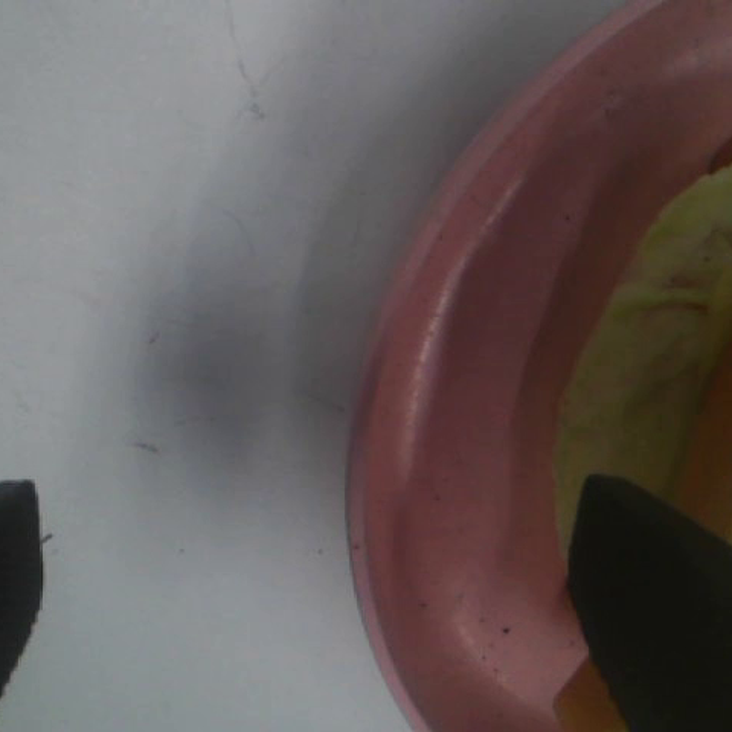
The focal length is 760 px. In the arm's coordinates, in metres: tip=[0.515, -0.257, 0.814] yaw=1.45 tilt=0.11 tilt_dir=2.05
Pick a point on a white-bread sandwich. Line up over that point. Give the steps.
White-bread sandwich: at (674, 321)
Where the gripper would land: (281, 403)
Gap right in the image ≈ 0.076 m
Gap up in the image ≈ 0.024 m
Image right, in the arm's axes = (cos(yaw), sin(yaw)) = (cos(1.45), sin(1.45)) = (0.121, 0.993)
Image up, in the arm's axes = (-sin(yaw), cos(yaw)) = (-0.993, 0.121)
Move = gap right × image right + gap up × image up = 0.076 × (0.121, 0.993) + 0.024 × (-0.993, 0.121) = (-0.015, 0.078) m
New position = tip + move = (0.515, -0.257) + (-0.015, 0.078) = (0.500, -0.179) m
Distance to move = √((-0.015)² + 0.078²) = 0.079 m
Lined up to begin with (within 0.02 m)? 0.079 ≥ 0.02, so no
